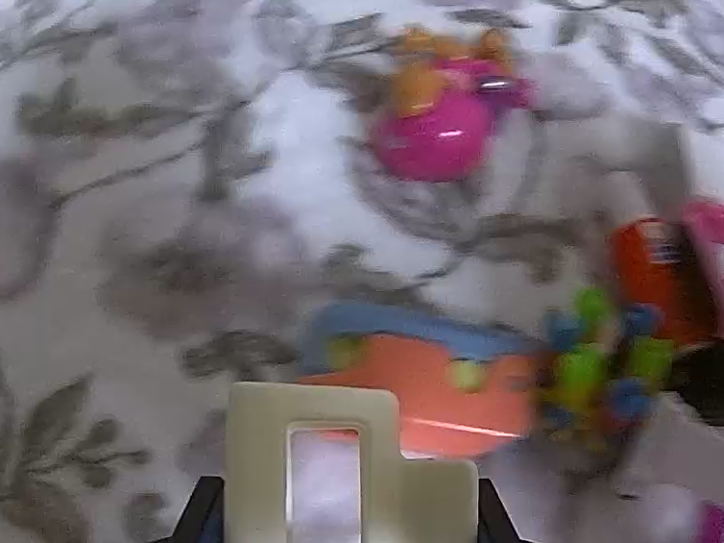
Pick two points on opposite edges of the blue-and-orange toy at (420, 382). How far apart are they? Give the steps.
Physical size ≈ 7.1 cm
Edge pixels: (301, 357), (535, 407)
Apparent size = sqrt((535 - 301)^2 + (407 - 357)^2) = 239 px
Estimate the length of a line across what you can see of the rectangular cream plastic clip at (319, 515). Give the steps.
Physical size ≈ 4.6 cm
Edge pixels: (224, 515), (476, 515)
Apparent size = 476 - 224 = 252 px
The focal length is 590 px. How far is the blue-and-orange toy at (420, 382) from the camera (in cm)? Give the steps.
Distance = focal length * physical size / apparent size = 590 * 7.1 / 239 = 17.5 cm
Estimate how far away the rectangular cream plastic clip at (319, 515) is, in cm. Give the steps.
Distance = focal length * physical size / apparent size = 590 * 4.6 / 252 = 10.8 cm
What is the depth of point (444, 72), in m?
0.201
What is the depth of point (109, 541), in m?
0.165
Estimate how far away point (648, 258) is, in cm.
19.4
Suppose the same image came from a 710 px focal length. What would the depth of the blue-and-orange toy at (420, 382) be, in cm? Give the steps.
Distance = focal length * physical size / apparent size = 710 * 7.1 / 239 = 21.1 cm
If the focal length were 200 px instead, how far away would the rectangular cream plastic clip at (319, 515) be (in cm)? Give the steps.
Distance = focal length * physical size / apparent size = 200 * 4.6 / 252 = 3.7 cm
